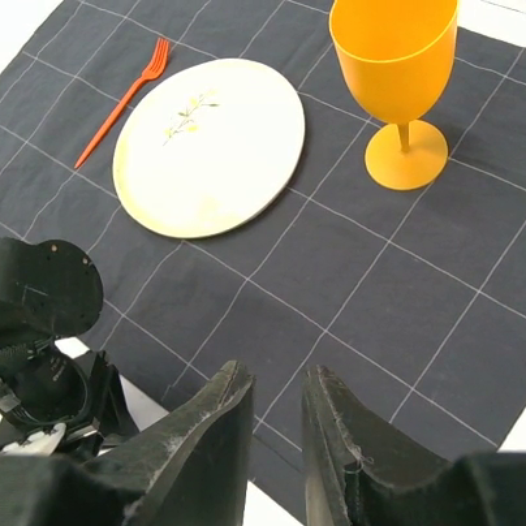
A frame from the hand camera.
teleop here, will the plate fit between the pads at 30 cm open? -> yes
How far apart, point to point, are the orange fork at (152, 70) and the placemat at (442, 296)? In cm, please. -> 41.8 cm
camera to the plate distance pls
In cm, please. -> 52.6 cm
